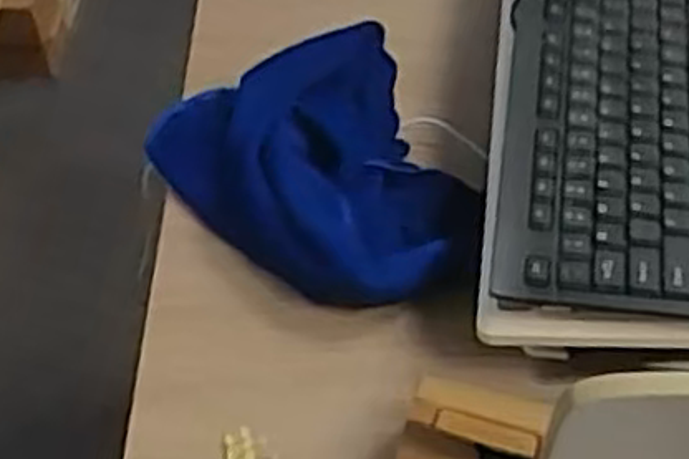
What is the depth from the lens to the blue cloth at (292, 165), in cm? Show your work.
Opposite edges: (270, 55), (410, 299)
True size across the view ≈ 18.6 cm
Size in the image = √((410 − 270)² + (299 − 55)²) = 281 px
Focal length ≈ 1110 px
Distance from the camera = focal length × true size / size in the image = 1110 × 18.6 / 281 = 73.5 cm
